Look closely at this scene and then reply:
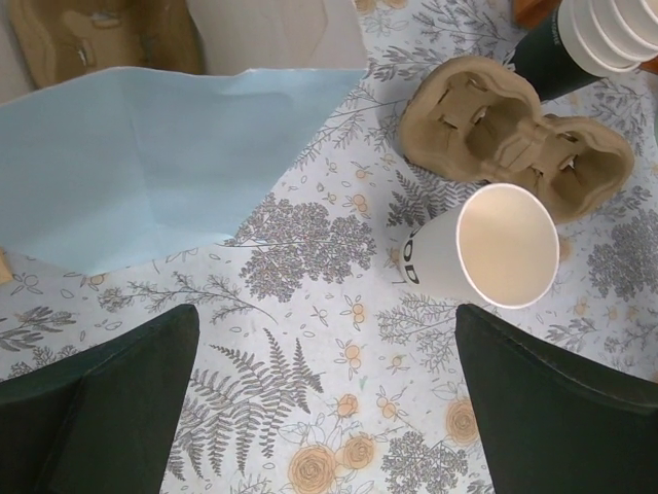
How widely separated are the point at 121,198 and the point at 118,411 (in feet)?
0.32

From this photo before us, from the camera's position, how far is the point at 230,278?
35.2 centimetres

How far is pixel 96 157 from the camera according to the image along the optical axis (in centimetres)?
12.4

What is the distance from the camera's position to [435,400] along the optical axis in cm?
39.4

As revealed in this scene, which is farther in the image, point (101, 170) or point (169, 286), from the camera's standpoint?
point (169, 286)

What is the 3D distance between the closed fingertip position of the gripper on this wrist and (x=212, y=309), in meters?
0.22

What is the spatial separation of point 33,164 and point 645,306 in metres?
0.58

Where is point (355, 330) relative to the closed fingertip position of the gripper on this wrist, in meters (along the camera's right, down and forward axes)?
(0.023, 0.052, 0.230)

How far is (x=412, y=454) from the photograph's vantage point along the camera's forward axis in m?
0.38

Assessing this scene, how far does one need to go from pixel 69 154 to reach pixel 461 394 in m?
0.38

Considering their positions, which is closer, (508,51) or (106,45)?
(106,45)

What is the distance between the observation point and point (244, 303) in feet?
1.16

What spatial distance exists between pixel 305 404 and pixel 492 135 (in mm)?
286

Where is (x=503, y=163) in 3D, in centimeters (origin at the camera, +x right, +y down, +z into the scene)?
(15.8, -7.6, 39.7)

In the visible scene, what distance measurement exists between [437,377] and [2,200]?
14.09 inches

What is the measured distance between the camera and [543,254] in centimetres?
32.6

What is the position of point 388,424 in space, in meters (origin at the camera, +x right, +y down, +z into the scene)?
(0.051, 0.153, 0.377)

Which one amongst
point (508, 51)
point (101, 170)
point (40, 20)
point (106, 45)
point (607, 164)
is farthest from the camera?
point (508, 51)

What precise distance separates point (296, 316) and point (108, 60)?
24.0cm

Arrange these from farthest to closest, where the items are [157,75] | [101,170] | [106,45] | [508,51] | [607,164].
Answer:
[508,51] → [607,164] → [106,45] → [101,170] → [157,75]

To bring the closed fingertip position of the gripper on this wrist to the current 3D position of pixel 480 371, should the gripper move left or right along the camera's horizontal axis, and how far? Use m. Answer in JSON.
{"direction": "right", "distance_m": 0.043}

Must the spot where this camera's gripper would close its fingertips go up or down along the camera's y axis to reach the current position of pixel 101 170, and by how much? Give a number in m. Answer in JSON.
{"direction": "up", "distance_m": 0.044}

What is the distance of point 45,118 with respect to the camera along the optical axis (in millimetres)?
93

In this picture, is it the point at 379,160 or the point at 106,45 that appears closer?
the point at 106,45

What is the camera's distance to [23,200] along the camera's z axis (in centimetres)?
13.2

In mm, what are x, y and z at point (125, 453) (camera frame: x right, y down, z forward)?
(-45, 46, 97)

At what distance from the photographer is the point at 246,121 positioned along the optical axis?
0.406ft
